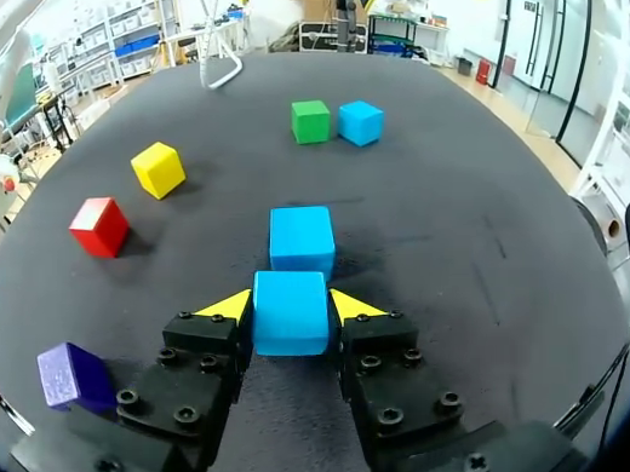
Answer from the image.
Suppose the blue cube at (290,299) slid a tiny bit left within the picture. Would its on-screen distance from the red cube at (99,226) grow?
no
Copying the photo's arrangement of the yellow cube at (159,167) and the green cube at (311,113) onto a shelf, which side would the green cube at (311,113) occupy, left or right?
right
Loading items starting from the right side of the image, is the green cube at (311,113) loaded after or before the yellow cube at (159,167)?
before
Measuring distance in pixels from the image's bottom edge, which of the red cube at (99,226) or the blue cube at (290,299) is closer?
the blue cube
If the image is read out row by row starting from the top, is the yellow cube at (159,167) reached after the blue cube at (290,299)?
no
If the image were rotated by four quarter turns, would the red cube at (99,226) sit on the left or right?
left
